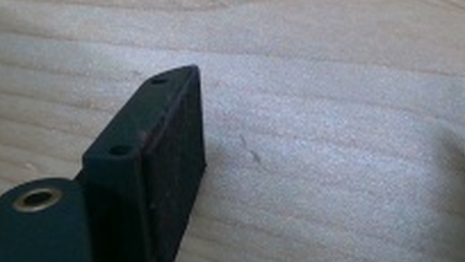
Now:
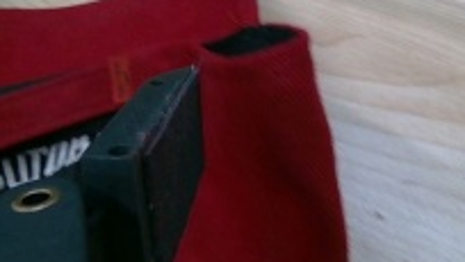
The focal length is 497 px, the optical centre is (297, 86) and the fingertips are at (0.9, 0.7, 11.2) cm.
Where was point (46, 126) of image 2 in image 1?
out of view
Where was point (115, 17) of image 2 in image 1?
out of view
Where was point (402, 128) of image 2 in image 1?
[76, 28]
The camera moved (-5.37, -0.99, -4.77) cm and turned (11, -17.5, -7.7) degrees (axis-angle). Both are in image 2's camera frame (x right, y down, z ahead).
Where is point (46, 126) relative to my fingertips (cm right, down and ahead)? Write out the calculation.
Match in image 1: out of view, so can't triangulate
Estimated depth ≈ 19.0 cm
Right of the camera = (x − centre x) × depth ÷ focal length = (46 − 297) × 19.0 ÷ 497 = -9.6 cm
Down from the camera = (y − centre y) × depth ÷ focal length = (126 − 86) × 19.0 ÷ 497 = 1.5 cm
Offset = (right, down, depth) − fingertips = (-9.6, 1.5, 19.0) − (0.9, 0.7, 11.2) = (-10.5, 0.8, 7.8) cm
If I closed now, would that point be between the fingertips? no
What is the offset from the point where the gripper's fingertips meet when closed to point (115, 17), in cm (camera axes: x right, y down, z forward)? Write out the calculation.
Match in image 1: out of view, so can't triangulate
Estimated depth ≈ 24.2 cm
Right of the camera = (x − centre x) × depth ÷ focal length = (115 − 297) × 24.2 ÷ 497 = -8.9 cm
Down from the camera = (y − centre y) × depth ÷ focal length = (17 − 86) × 24.2 ÷ 497 = -3.4 cm
Offset = (right, down, depth) − fingertips = (-8.9, -3.4, 24.2) − (0.9, 0.7, 11.2) = (-9.8, -4.1, 13.0) cm
If I closed now, would that point be between the fingertips? no
